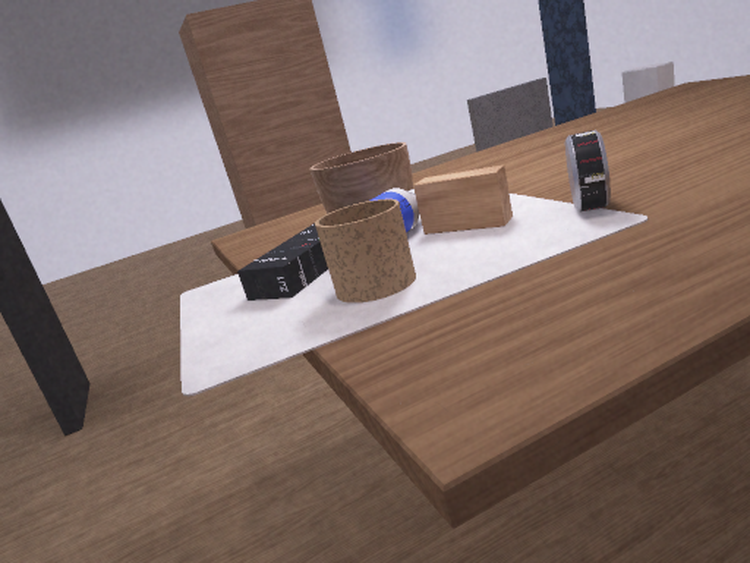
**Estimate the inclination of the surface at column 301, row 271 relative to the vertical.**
approximately 0 deg

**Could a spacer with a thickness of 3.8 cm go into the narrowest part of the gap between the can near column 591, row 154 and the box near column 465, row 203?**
yes

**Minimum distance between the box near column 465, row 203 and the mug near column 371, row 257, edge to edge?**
approximately 8.2 cm

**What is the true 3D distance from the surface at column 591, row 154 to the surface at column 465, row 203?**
approximately 14.8 cm

